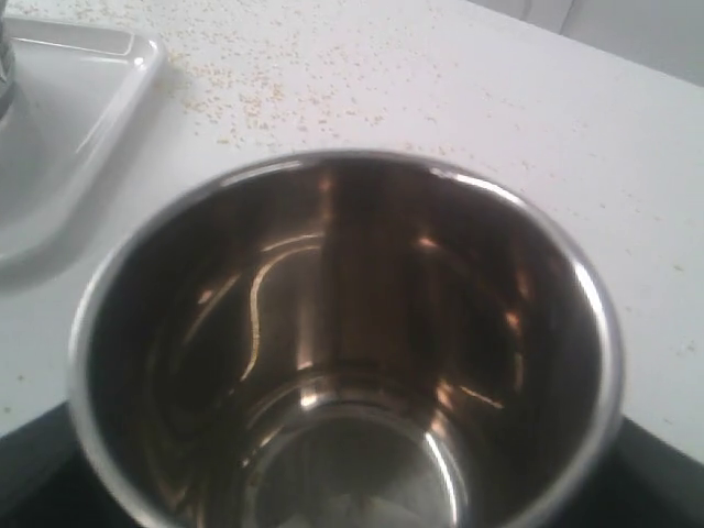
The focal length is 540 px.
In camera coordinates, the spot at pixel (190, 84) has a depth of 0.329 m.
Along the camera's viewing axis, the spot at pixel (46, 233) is 0.221 m out.
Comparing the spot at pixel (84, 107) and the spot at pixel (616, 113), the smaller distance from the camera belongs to the spot at pixel (84, 107).
